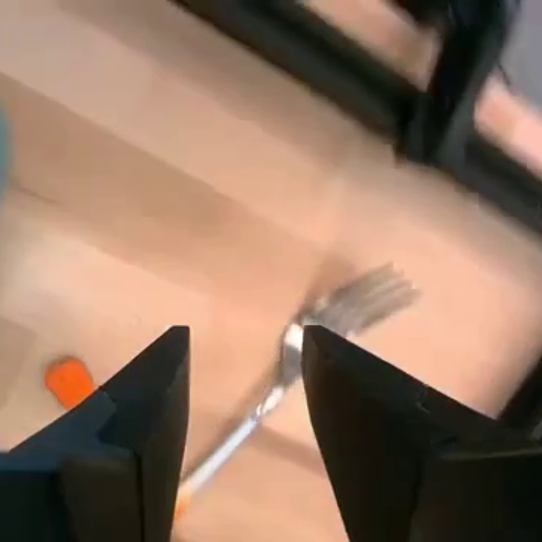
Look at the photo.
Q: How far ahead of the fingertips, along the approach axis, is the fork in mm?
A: Around 114 millimetres forward.
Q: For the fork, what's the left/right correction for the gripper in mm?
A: Just about 68 millimetres right.
